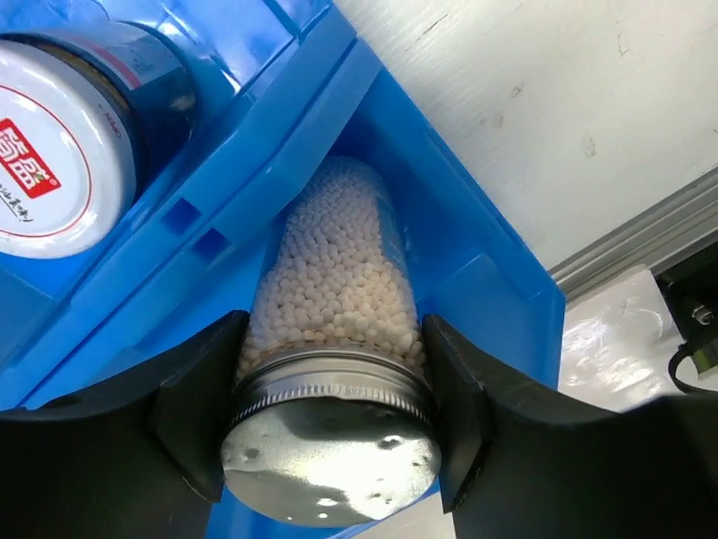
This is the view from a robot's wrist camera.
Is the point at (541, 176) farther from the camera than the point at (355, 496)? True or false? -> true
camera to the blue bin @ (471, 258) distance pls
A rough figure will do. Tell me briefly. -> Maybe 0.26 metres.
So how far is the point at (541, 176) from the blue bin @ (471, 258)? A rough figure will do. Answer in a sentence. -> I'd say 0.06 metres.
